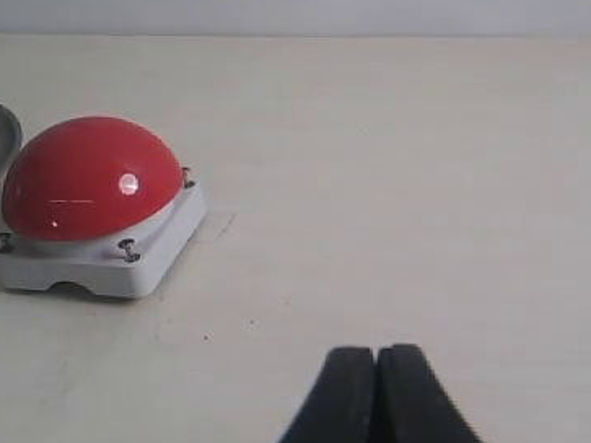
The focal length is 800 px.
Roughly how far is the red button at pixel 95,178 from point 218,217 in the actual scene? Tell me briefly.
The distance of the red button at pixel 95,178 from point 218,217 is about 8.9 centimeters.
Is the red button at pixel 95,178 less than 70 centimeters away from where the picture was taken? Reply YES or NO.
YES
what is the distance from camera to point 538,72 minus the distance to point 380,209
Tell me briefly.
Point 538,72 sits deeper in the scene than point 380,209, by 13.1 centimeters.
Less than 200 centimeters from the camera: is that where point 542,56 is? Reply YES or NO.
YES
What is the depth separation between point 175,424 and point 399,98, the farther of the two? Tell me briefly.
Measured from the camera, point 399,98 sits behind point 175,424 by 23.0 centimeters.
Range to point 218,217? Tell me briefly.
From where the picture was taken, point 218,217 is about 47.7 centimeters away.
